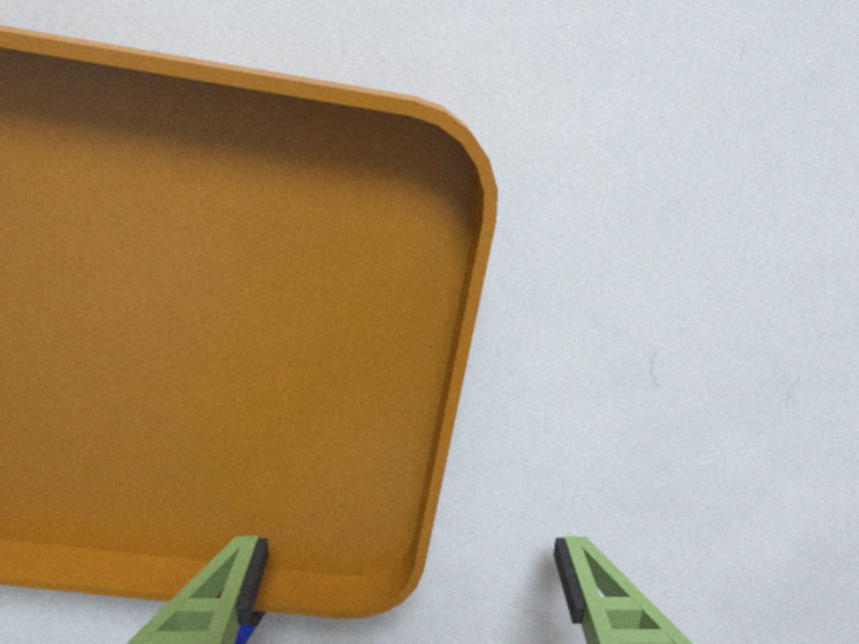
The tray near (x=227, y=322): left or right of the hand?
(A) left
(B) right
(A)
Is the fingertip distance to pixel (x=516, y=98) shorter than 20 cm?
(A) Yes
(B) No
(A)
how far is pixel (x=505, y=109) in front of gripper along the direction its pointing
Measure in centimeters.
0.8 cm
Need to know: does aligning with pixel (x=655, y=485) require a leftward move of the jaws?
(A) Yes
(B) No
(B)
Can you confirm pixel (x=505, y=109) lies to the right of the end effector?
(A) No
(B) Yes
(B)
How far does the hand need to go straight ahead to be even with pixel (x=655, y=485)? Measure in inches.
0.3 in
